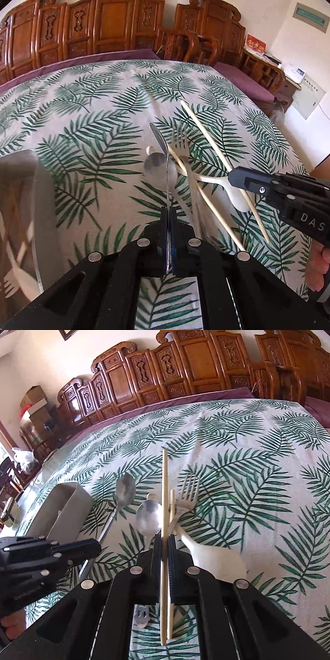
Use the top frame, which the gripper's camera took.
How far away from the viewer does the surface at (259, 156) sit?
About 10.6 inches from the camera.
Need the closer of the grey utensil tray at (34, 177) and the metal spoon at (162, 147) to the camera.
The grey utensil tray, by the look of it.
The surface at (265, 108) vs the surface at (58, 242), which is nearer the lens?
The surface at (58, 242) is closer to the camera.
What's the depth of the surface at (270, 92) in this frame?
Roughly 37.2 inches from the viewpoint.
